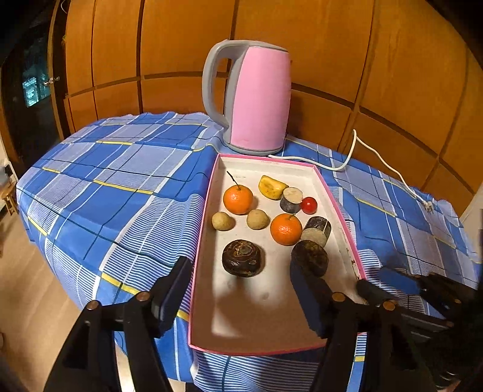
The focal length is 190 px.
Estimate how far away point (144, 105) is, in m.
0.587
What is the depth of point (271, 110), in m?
0.322
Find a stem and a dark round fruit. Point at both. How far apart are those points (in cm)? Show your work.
Stem: pixel (232, 177), depth ≈ 29.9 cm
Dark round fruit: pixel (243, 258), depth ≈ 18.4 cm
Gap across the image ≈ 10.3 cm
Depth gap = 29.9 - 18.4 = 11.5 cm
Total distance = sqrt(gap across the image^2 + depth gap^2) = sqrt(10.3^2 + 11.5^2) = 15.4 cm
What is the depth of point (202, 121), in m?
0.512
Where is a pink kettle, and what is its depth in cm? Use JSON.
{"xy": [257, 102], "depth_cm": 30.7}
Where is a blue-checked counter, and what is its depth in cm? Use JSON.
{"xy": [121, 193], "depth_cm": 27.4}
